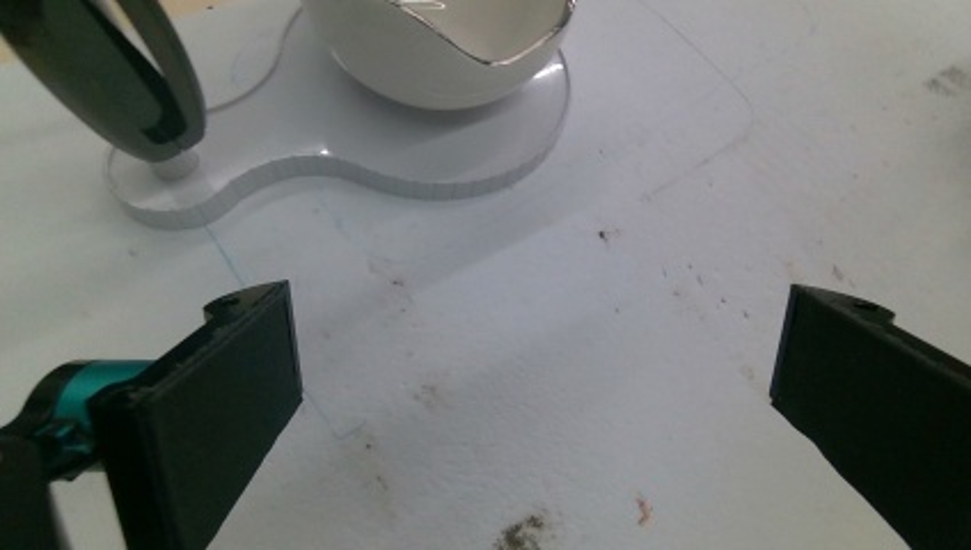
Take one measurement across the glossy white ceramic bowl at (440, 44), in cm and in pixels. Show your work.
Physical size ≈ 10.2 cm
Edge pixels: (335, 55), (553, 55)
Size in the image = 553 - 335 = 218 px
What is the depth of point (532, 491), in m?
0.213
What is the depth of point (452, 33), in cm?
29.0
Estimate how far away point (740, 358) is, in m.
0.257
